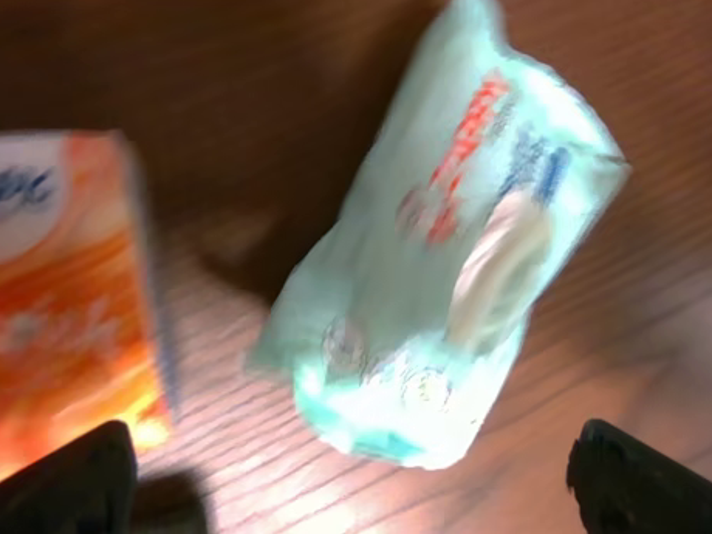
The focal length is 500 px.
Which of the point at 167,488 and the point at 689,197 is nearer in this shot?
the point at 167,488

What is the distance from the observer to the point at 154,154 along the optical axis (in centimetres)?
13.2

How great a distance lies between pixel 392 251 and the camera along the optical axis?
119 mm

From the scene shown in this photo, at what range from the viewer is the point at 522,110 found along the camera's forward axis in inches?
4.65

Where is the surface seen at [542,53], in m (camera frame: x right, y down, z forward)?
(0.062, -0.071, 0.168)

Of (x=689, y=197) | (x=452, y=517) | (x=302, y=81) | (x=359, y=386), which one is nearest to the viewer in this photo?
(x=359, y=386)

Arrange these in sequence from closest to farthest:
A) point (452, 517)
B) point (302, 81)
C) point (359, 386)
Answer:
point (359, 386), point (302, 81), point (452, 517)

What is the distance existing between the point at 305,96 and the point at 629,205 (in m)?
0.126

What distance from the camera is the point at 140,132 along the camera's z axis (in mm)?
130

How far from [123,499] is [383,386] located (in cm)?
5.6

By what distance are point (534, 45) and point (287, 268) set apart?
0.110 metres

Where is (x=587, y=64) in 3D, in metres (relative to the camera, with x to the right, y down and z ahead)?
(0.080, -0.070, 0.174)

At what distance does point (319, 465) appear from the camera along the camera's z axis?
0.523ft

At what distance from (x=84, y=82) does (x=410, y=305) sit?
9.8 cm

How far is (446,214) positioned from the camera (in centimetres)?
11.6

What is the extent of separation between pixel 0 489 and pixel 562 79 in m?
0.184

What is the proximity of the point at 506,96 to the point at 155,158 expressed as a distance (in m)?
0.090

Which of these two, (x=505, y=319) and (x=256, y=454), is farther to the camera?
(x=256, y=454)

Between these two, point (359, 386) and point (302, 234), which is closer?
point (359, 386)

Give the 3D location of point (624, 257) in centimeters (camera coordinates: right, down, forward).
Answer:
(10.1, -0.3, 18.9)

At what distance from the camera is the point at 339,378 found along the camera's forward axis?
0.113 metres

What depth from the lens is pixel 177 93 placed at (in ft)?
0.434

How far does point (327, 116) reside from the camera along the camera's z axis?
0.146 metres
